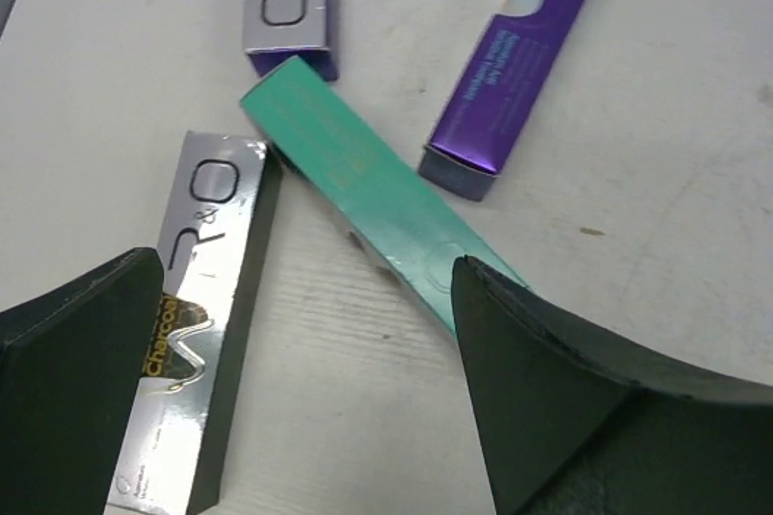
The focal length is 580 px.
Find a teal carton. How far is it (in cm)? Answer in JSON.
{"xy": [400, 220], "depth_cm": 27.2}
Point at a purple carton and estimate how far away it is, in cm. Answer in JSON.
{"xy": [483, 117], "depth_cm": 28.1}
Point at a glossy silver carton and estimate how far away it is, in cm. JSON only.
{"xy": [224, 195], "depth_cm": 29.1}
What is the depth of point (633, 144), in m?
0.317
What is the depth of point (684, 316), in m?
0.289
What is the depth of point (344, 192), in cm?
27.9
